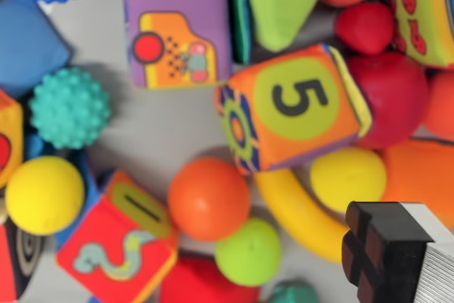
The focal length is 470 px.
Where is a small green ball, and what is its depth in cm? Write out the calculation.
Pixel: (248, 257)
Opposite edges: (224, 274), (277, 236)
Apparent size = √((277 - 224)² + (274 - 236)²) = 65 px
Actual size ≈ 5.9 cm
Distance = focal length × actual size / apparent size = 470 × 5.9 / 65 = 42.7 cm
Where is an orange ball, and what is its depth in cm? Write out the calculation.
Pixel: (209, 192)
Opposite edges: (183, 168), (234, 231)
Apparent size = √((234 - 183)² + (231 - 168)²) = 81 px
Actual size ≈ 6.7 cm
Distance = focal length × actual size / apparent size = 470 × 6.7 / 81 = 38.9 cm
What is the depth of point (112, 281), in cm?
38.9
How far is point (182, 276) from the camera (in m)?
0.444
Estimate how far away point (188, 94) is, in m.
0.433
